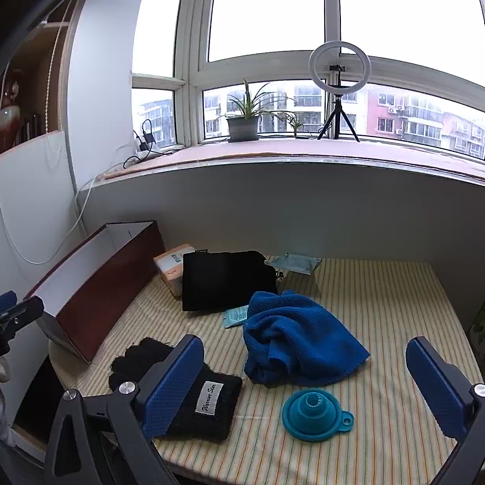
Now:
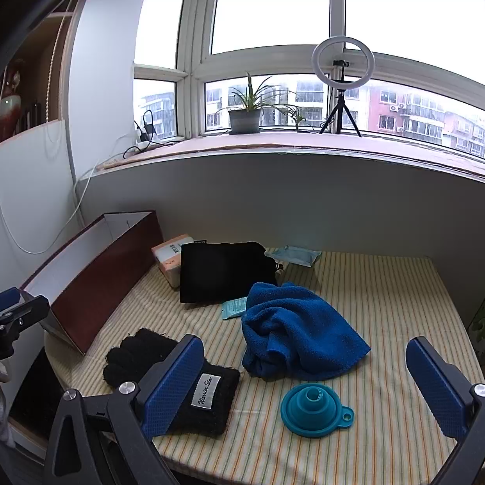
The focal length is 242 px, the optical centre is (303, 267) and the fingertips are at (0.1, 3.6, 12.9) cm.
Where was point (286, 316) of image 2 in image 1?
[286, 324]
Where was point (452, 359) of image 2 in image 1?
[451, 362]
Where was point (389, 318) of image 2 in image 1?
[388, 324]
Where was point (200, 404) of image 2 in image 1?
[204, 410]
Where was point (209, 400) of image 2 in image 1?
[212, 406]
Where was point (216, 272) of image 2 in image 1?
[217, 281]
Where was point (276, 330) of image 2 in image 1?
[276, 337]
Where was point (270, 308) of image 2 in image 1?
[270, 316]
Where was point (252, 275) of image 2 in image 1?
[253, 283]
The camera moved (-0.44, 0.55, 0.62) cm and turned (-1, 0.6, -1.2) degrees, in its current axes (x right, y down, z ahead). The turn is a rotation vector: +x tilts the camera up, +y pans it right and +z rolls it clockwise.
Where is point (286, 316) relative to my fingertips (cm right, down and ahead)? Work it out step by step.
Match in image 1: (286, 324)
Lens distortion: small
Without the rotation = (286, 324) rotated by (1, -0.6, 1.2) degrees = (282, 319)
Disparity in x = 282 - 286 = -4 px, too small to triangulate
Depth ≈ 26.0 cm
Right of the camera ≈ -1.9 cm
Down from the camera ≈ 5.4 cm
Offset = (right, down, depth) - fingertips = (-1.9, 5.4, 26.0) - (0.1, 3.6, 12.9) = (-2.0, 1.8, 13.1) cm
Would closing now pinch that exact spot? no
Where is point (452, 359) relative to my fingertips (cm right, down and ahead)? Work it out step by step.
Match in image 1: (451, 362)
Lens distortion: too large to triangulate
Depth ≈ 25.9 cm
Right of the camera ≈ 19.7 cm
Down from the camera ≈ 12.2 cm
Offset = (right, down, depth) - fingertips = (19.7, 12.2, 25.9) - (0.1, 3.6, 12.9) = (19.6, 8.6, 13.0) cm
Would closing now pinch that exact spot? no
